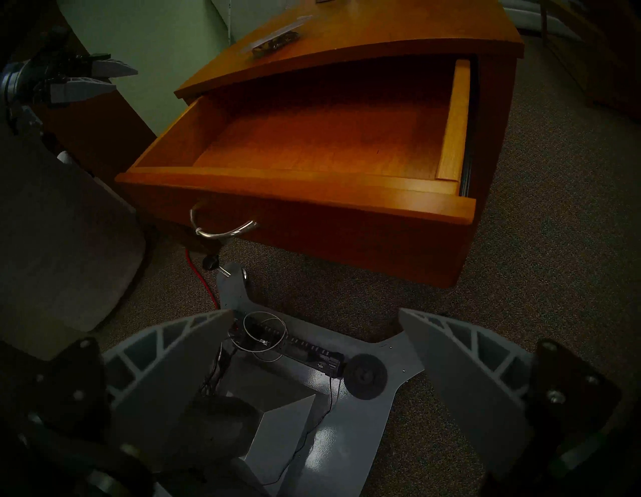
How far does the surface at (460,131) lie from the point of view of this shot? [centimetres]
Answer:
16.3
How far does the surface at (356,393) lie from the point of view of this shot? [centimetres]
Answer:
51.2
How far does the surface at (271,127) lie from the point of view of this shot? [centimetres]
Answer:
41.0
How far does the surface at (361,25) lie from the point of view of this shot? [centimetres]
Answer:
29.1
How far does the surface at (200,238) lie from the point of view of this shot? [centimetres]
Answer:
94.1
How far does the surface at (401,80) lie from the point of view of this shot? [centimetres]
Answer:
36.3
